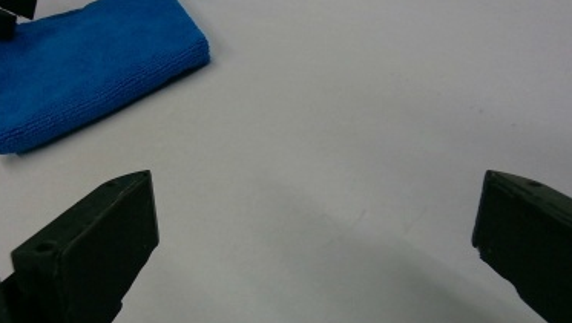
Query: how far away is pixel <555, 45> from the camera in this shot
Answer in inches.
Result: Roughly 7.0 inches.
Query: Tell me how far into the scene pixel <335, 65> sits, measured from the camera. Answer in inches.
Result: Maybe 8.0 inches.
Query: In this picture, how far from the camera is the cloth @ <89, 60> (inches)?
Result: The camera is 9.6 inches from the cloth @ <89, 60>.
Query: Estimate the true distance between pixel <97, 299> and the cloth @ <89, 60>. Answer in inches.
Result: I'd say 9.2 inches.
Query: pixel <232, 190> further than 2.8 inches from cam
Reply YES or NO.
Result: YES.
